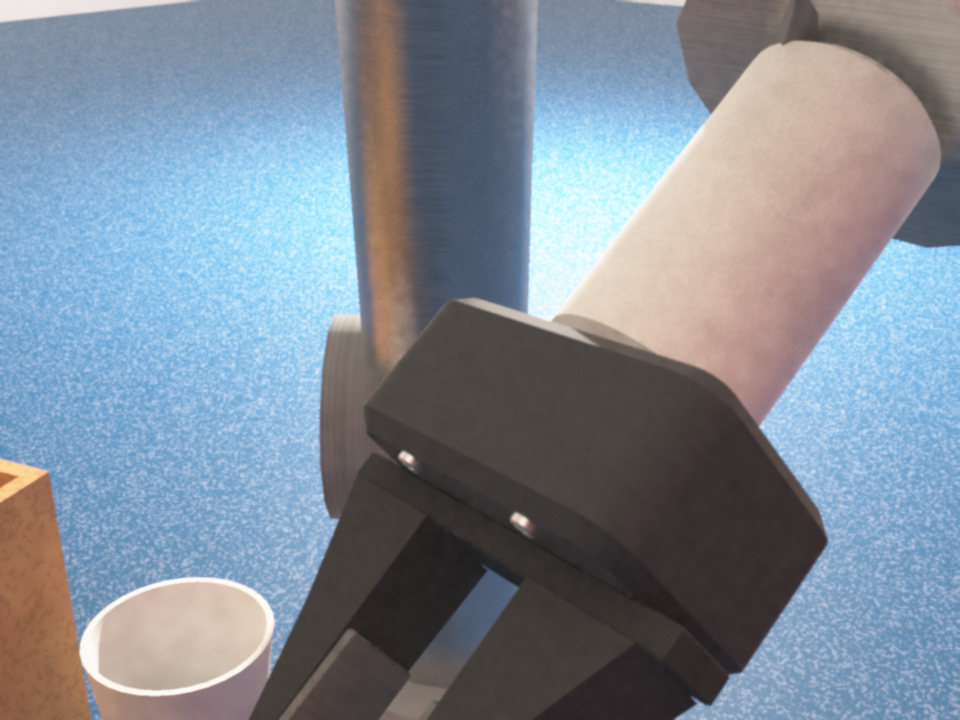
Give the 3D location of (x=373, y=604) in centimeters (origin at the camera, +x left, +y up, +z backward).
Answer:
(1.9, -4.4, -20.5)

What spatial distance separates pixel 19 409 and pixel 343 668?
87.1cm

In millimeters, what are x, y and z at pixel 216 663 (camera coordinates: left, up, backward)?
(138, -159, -595)

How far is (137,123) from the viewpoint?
2.041 meters

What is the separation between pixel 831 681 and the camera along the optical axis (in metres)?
0.665

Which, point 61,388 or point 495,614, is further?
point 61,388

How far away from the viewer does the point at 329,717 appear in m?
0.202

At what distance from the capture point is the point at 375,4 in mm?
421

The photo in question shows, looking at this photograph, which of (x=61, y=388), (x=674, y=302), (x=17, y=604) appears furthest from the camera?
(x=61, y=388)

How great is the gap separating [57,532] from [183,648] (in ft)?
0.298

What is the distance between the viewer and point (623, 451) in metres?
0.168

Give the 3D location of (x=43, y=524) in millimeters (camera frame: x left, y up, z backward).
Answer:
(211, -79, -548)

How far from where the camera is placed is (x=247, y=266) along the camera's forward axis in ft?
4.374

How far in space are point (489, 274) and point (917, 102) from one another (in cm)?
29.5

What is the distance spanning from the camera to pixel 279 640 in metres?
0.698

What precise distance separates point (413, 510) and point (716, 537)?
61 mm

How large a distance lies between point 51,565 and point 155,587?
2.03 inches

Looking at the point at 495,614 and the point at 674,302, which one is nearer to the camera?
the point at 674,302

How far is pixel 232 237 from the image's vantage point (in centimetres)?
143.4

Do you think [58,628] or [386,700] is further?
[58,628]

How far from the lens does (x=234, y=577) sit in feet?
2.489

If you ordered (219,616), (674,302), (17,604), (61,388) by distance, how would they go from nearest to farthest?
(674,302)
(17,604)
(219,616)
(61,388)

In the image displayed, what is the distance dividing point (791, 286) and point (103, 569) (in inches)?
26.19
